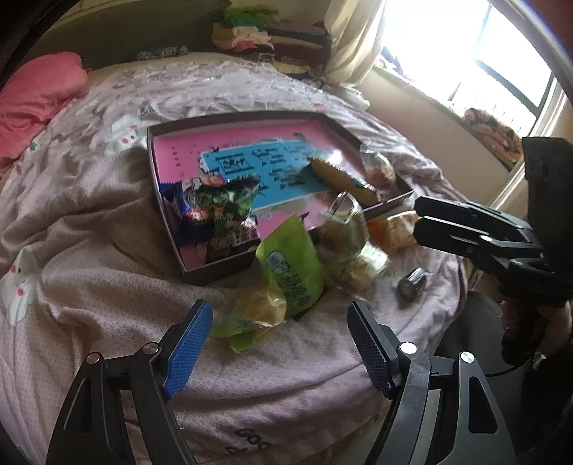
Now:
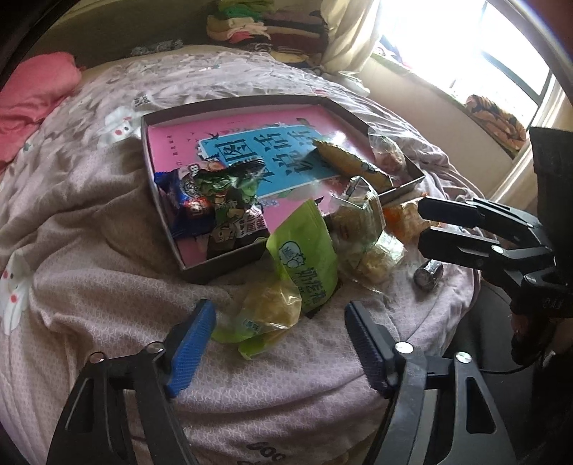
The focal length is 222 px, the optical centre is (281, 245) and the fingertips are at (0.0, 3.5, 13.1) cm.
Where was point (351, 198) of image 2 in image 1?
[336, 213]
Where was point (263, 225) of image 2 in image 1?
[256, 236]
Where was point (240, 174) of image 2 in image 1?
[238, 189]
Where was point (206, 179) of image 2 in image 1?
[207, 193]
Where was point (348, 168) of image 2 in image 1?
[339, 183]
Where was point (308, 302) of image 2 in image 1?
[293, 306]
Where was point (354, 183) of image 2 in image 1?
[340, 199]
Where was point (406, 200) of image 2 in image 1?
[393, 214]
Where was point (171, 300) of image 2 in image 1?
[173, 298]
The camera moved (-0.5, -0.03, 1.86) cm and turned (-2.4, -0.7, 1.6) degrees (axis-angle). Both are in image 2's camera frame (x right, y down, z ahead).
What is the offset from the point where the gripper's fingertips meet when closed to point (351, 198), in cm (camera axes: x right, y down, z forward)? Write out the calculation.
In image 1: (336, 213)
Lens distortion: too large to triangulate
Depth ≈ 15.1 cm
Right of the camera ≈ 5.0 cm
Down from the camera ≈ -3.3 cm
From the fingertips = (right, down, depth) − fingertips = (5.0, -3.3, 15.1) − (0.0, 3.5, 13.1) = (5.0, -6.8, 2.0) cm
Would closing now pinch that exact spot? no
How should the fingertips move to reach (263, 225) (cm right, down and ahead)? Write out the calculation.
In image 1: (256, 236)
Lens distortion: small
With the camera's turn undone = (256, 236) rotated by (2.4, 0.7, -1.6) degrees = (258, 227)
Disparity in x = 258 − 263 = -5 px, too small to triangulate
Depth ≈ 15.1 cm
Right of the camera = (x − centre x) × depth ÷ focal length = (263 − 281) × 15.1 ÷ 222 = -1.2 cm
Down from the camera = (y − centre y) × depth ÷ focal length = (225 − 245) × 15.1 ÷ 222 = -1.4 cm
From the fingertips = (right, down, depth) − fingertips = (-1.2, -1.4, 15.1) − (0.0, 3.5, 13.1) = (-1.2, -4.9, 2.0) cm
Would closing now pinch that exact spot? no
